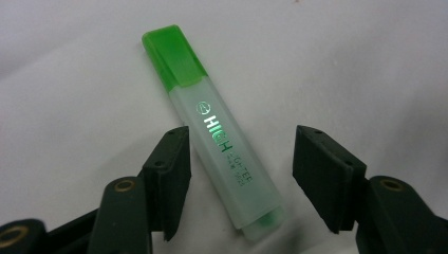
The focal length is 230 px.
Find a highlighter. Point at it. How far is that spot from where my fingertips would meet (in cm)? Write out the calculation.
Where the fingertips would meet: pixel (243, 142), depth ~ 11.4 cm
Highlighter: pixel (213, 131), depth ~ 11.1 cm
Ahead = object depth - fingertip depth = 11.1 - 11.4 = -0.3 cm
Right of the fingertips ~ -1.4 cm
Down from the fingertips ~ -0.5 cm
Distance = sqrt(ahead**2 + right**2 + down**2) = sqrt((-0.3)**2 + (-1.4)**2 + (-0.5)**2) = 1.5 cm
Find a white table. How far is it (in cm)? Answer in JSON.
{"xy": [369, 64], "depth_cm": 16.5}
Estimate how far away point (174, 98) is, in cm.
11.9
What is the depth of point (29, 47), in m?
0.129
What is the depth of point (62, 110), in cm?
11.8
